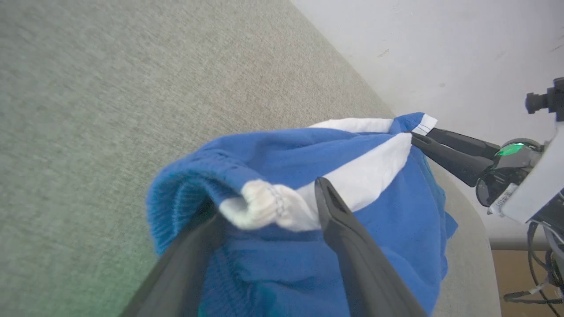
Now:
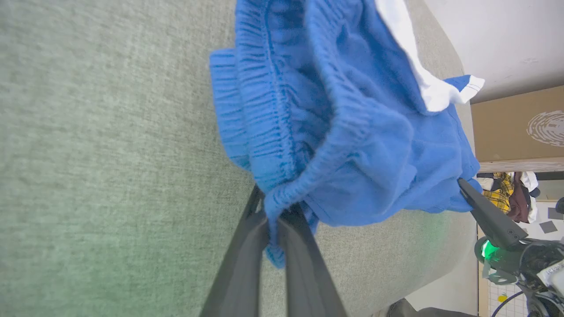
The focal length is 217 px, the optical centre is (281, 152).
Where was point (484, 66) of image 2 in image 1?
[509, 222]
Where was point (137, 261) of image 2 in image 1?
out of view
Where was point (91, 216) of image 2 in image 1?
out of view
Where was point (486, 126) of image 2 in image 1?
[514, 283]
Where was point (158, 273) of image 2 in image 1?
out of view
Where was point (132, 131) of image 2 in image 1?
out of view
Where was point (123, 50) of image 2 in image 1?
out of view
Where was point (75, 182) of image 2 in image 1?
out of view
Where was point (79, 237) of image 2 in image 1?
out of view
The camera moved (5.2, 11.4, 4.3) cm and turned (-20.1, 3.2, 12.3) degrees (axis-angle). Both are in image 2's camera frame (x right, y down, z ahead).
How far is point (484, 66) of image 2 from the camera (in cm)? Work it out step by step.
In image 1: (509, 222)
Lens distortion: too large to triangulate
Depth ≈ 71.8 cm
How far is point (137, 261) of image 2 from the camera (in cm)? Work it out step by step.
In image 1: out of view, so can't triangulate
Depth ≈ 8.7 cm
